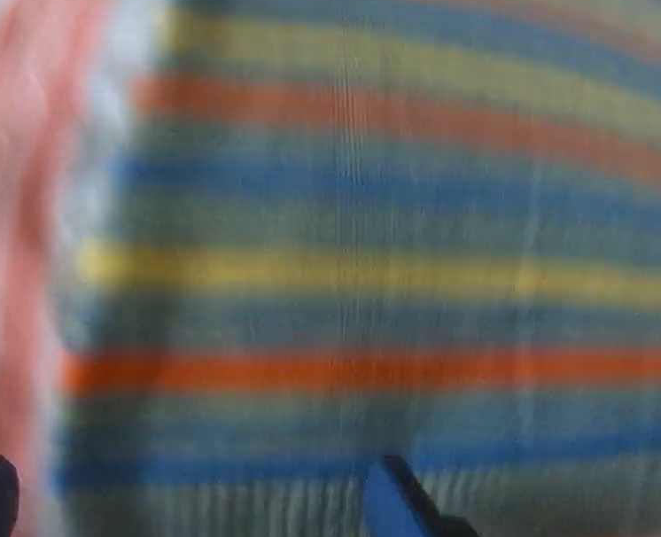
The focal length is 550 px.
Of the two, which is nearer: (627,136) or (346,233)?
(346,233)

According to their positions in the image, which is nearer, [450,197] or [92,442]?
[92,442]

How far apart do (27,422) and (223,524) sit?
52mm

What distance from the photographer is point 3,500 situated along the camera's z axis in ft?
0.267

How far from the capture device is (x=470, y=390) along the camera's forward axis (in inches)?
5.13

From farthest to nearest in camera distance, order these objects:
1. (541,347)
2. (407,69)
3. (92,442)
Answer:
1. (407,69)
2. (541,347)
3. (92,442)

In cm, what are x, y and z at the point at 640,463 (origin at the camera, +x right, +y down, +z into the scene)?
(9.1, 5.0, 13.0)

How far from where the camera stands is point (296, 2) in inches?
6.93

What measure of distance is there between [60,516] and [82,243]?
0.068 metres

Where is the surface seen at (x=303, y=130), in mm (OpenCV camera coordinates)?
(-6, -38, 151)

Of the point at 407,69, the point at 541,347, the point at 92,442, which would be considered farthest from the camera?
the point at 407,69

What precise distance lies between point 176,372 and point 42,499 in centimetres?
4.4

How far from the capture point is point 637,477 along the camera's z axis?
0.419 feet

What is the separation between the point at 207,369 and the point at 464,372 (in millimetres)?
63

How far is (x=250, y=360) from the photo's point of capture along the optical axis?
0.403 feet

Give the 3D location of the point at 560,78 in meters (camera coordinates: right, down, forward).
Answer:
(0.086, -0.068, 0.179)

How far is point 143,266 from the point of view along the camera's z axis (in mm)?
126

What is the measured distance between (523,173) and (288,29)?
86 mm

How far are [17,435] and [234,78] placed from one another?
116 mm

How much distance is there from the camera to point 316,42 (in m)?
0.167

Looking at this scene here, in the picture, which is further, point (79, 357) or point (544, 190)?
point (544, 190)

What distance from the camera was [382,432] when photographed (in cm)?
12.2

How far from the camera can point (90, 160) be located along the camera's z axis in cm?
13.9
